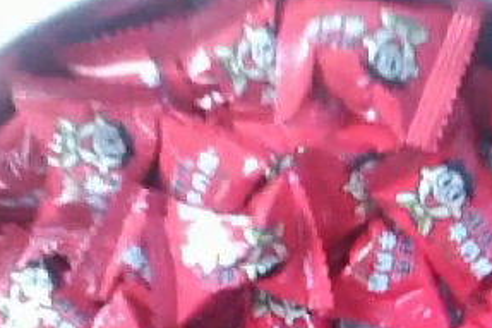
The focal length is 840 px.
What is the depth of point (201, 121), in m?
0.190
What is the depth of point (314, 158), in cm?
17.2
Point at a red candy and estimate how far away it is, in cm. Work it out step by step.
Pixel: (393, 60)
Edge pixels: (278, 42), (461, 78)
Size in pixels = √((461 − 278)² + (78 − 42)²) = 187 px
Actual size ≈ 4.0 cm
Depth = focal length × actual size / size in pixels = 840 × 4.0 / 187 = 18.0 cm
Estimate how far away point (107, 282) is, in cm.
19.0
